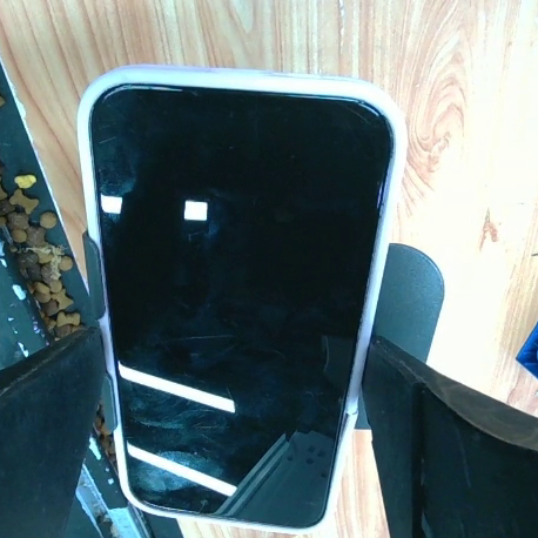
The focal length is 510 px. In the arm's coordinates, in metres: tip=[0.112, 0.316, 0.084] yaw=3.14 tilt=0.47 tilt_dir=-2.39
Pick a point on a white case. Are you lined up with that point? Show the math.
White case: at (187, 76)
Going straight down, the gripper lands at: (229, 339)
Error right in the picture: about -0.007 m
Error up in the picture: about 0.075 m
Picture right, in the arm's axes = (cos(yaw), sin(yaw)) = (cos(3.14), sin(3.14)) = (-1.000, 0.002)
Picture up, in the arm's axes = (-sin(yaw), cos(yaw)) = (-0.002, -1.000)
Move = error right * picture right + error up * picture up = -0.007 * (-1.000, 0.002) + 0.075 * (-0.002, -1.000) = (0.007, -0.075) m
New position = tip + move = (0.112, 0.316) + (0.007, -0.075) = (0.119, 0.241) m
Distance to move = sqrt(0.007^2 + (-0.075)^2) = 0.075 m
Lined up (within 0.02 m)? 0.075 >= 0.02, so no
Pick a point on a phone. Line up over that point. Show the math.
Phone: at (242, 161)
Going straight down, the gripper lands at: (229, 339)
Error right in the picture: about 0.002 m
Error up in the picture: about 0.057 m
Picture right, in the arm's axes = (cos(yaw), sin(yaw)) = (cos(3.14), sin(3.14)) = (-1.000, 0.002)
Picture up, in the arm's axes = (-sin(yaw), cos(yaw)) = (-0.002, -1.000)
Move = error right * picture right + error up * picture up = 0.002 * (-1.000, 0.002) + 0.057 * (-0.002, -1.000) = (-0.002, -0.057) m
New position = tip + move = (0.112, 0.316) + (-0.002, -0.057) = (0.110, 0.259) m
Distance to move = sqrt((-0.002)^2 + (-0.057)^2) = 0.057 m
Lined up already (within 0.02 m)? 0.057 >= 0.02, so no
